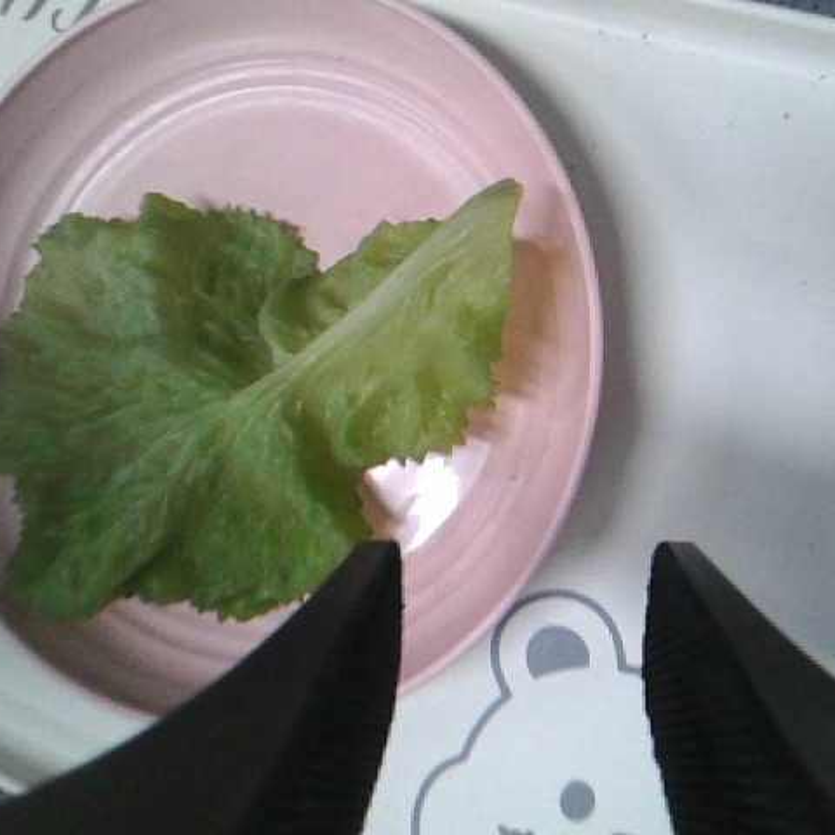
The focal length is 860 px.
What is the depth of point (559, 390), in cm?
22.8
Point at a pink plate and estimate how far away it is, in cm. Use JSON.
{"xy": [333, 117], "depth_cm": 24.8}
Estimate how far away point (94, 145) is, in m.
0.264
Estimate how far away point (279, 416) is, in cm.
21.4
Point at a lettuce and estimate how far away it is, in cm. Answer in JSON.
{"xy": [202, 390], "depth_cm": 22.4}
